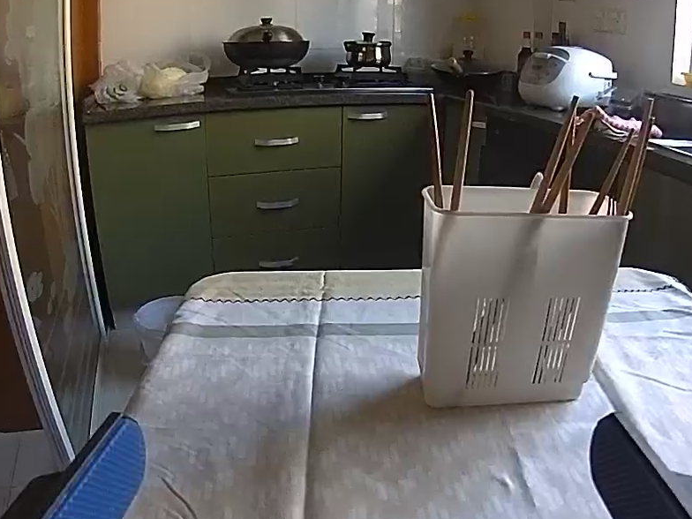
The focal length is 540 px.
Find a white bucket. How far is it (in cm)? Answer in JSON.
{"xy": [147, 318], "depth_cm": 157.3}
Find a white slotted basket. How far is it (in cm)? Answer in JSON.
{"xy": [515, 286], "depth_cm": 36.1}
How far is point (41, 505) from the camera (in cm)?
7.4
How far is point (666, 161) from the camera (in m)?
1.041
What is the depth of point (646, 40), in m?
1.620
